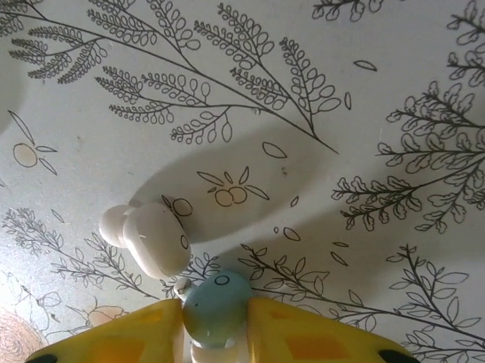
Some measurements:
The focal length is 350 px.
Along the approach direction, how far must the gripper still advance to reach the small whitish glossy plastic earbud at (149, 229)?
6 millimeters
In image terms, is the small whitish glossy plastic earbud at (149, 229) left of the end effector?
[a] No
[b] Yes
b
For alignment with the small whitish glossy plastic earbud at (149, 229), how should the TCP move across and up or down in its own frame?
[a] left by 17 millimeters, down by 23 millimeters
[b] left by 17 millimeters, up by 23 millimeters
b
